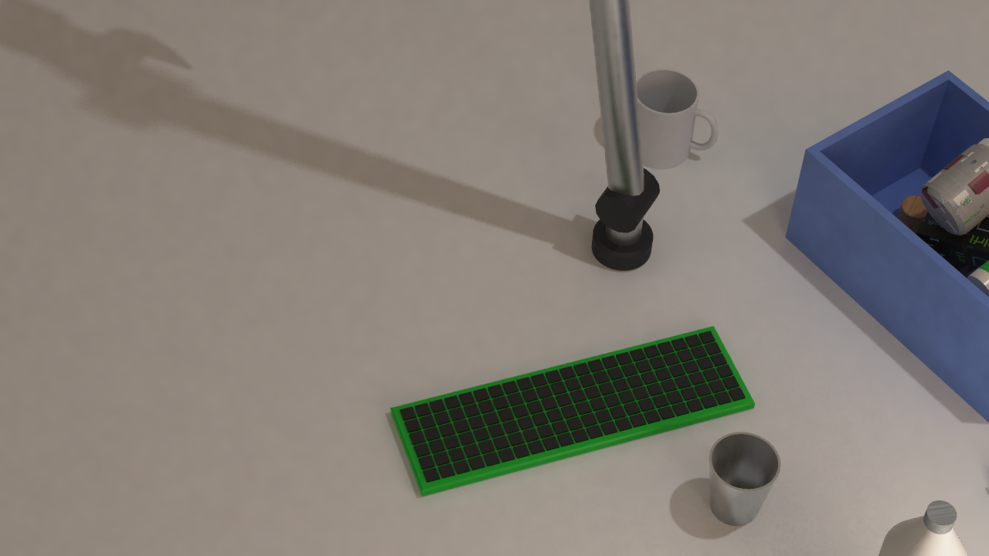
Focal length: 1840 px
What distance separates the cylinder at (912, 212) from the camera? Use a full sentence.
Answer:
The camera sees the cylinder at (912, 212) at a depth of 2.47 m.
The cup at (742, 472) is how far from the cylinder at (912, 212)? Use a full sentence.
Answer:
The vector from the cylinder at (912, 212) to the cup at (742, 472) has a length of 0.50 m.
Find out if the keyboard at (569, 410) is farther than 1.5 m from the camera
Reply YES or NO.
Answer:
YES
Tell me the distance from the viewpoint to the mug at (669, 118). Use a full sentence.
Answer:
The z-distance from the camera to the mug at (669, 118) is 2.48 m.
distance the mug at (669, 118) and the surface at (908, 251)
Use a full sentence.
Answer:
The Euclidean distance from the mug at (669, 118) to the surface at (908, 251) measures 0.39 m.
